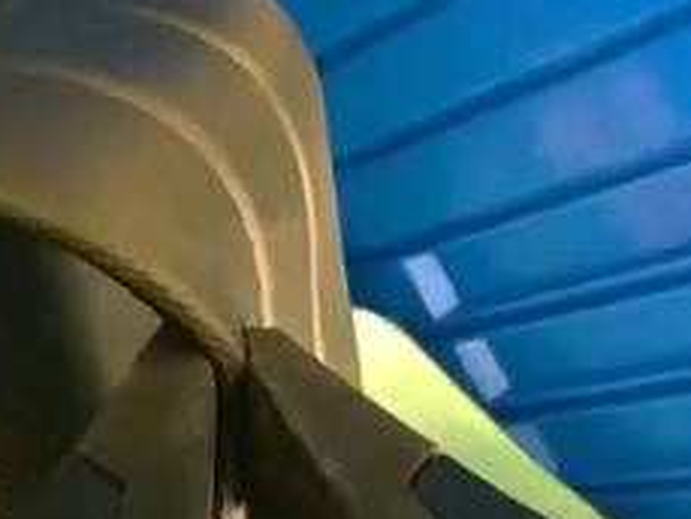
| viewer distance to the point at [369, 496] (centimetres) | 7.0 |
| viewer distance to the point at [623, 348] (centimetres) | 30.7 |
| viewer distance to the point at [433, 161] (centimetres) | 30.3 |
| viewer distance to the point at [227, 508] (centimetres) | 9.8 |
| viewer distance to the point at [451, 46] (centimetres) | 28.2 |
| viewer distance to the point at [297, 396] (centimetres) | 8.6 |
